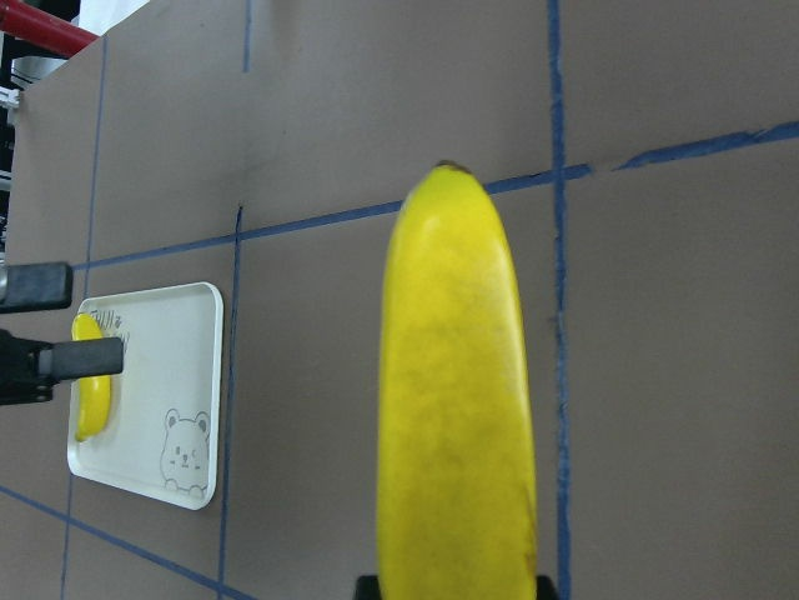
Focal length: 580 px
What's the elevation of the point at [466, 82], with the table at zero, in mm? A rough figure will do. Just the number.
0
